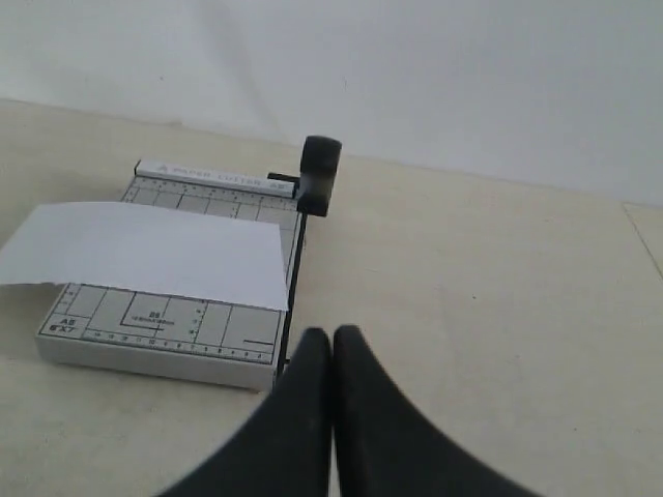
- nearer item, pixel (240, 203) vs pixel (297, 446): pixel (297, 446)
- pixel (354, 286) depth value: 19.7 inches
- nearer of pixel (489, 246) and pixel (327, 288): pixel (327, 288)
- pixel (151, 41) observed depth: 23.6 inches
- line length pixel (327, 288) to pixel (151, 41): 14.1 inches
